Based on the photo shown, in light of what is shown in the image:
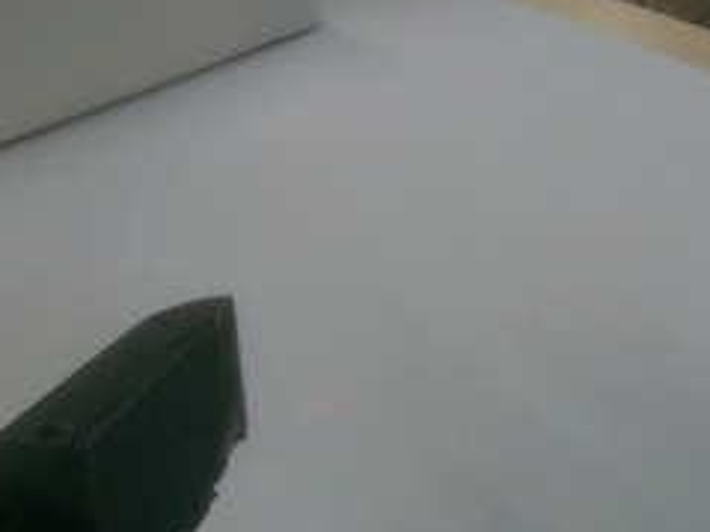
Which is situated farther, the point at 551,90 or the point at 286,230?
the point at 551,90

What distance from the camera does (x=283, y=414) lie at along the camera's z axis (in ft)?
0.73

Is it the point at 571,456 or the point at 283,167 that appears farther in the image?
the point at 283,167

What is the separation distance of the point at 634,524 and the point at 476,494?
47 millimetres

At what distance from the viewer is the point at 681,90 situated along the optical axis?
339 mm

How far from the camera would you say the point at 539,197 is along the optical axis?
0.941 ft

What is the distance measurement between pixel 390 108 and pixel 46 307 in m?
0.19

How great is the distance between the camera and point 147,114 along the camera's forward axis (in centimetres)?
37.5

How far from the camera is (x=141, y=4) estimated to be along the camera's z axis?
0.36m

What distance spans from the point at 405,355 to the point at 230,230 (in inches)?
4.19

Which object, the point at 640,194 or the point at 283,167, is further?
the point at 283,167

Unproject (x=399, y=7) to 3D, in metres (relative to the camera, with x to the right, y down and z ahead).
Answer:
(0.032, -0.177, 0.448)

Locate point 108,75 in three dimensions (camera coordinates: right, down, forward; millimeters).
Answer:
(-128, -101, 372)

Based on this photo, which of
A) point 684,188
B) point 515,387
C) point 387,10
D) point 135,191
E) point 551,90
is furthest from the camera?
point 387,10

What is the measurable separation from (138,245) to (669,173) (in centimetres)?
24.2

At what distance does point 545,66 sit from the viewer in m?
0.37

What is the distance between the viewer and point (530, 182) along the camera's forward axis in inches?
11.60

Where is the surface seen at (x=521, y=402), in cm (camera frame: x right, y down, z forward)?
(5.6, 4.6, 21.1)

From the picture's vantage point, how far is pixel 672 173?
28.7 cm

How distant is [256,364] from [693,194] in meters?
0.20

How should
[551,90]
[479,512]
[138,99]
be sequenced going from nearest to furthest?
[479,512]
[551,90]
[138,99]

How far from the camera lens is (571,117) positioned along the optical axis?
33.0cm

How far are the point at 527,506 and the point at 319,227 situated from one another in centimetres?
15.3
